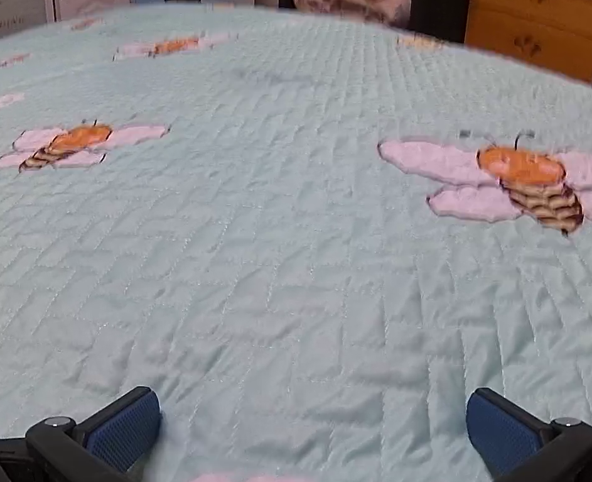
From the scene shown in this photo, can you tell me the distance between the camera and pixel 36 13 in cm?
175.5

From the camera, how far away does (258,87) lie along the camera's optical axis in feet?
1.380

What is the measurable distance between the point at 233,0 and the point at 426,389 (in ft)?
9.130

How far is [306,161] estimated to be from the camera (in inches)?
10.82

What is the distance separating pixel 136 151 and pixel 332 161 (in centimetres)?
13.1

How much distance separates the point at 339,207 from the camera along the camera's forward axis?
0.229 metres

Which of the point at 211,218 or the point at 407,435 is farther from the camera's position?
the point at 211,218

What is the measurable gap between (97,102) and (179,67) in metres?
0.129

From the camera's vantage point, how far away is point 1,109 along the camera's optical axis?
1.436ft

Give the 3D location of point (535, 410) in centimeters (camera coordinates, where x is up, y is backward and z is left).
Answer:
(-5.1, -12.5, -7.4)

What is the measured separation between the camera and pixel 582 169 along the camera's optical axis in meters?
0.280

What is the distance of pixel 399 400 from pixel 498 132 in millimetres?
264

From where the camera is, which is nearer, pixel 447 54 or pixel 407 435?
pixel 407 435

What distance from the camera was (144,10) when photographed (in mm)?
1091

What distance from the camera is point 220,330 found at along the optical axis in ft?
0.521

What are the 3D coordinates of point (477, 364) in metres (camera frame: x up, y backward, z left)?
(-0.040, -0.143, -0.060)

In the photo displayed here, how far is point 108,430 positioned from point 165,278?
0.093 metres

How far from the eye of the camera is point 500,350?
147 mm

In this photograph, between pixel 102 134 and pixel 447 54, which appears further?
pixel 447 54

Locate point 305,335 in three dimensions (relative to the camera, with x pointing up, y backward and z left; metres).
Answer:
(-0.032, -0.156, -0.003)

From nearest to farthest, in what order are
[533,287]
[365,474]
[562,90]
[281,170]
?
[365,474]
[533,287]
[281,170]
[562,90]

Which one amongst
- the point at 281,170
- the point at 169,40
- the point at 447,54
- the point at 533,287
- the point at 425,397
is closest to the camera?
the point at 425,397

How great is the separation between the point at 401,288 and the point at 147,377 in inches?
3.88
